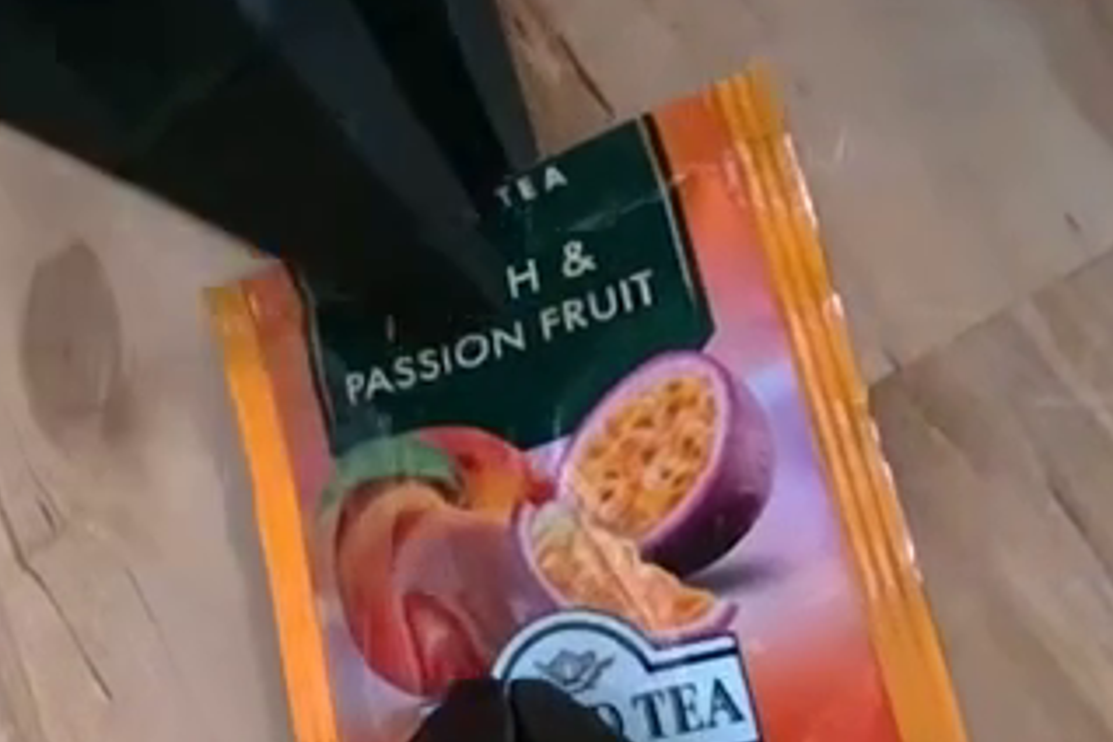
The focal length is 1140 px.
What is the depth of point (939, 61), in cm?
11.1
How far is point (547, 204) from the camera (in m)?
0.117
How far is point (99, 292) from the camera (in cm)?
15.0
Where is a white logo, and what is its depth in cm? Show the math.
Pixel: (656, 708)
Endpoints: (494, 669), (756, 714)
Apparent span = √((756 - 494)² + (714 - 669)²) = 266 px
Real span ≈ 2.5 cm
Distance from the camera = focal length × real span / apparent span = 1140 × 2.5 / 266 = 10.7 cm
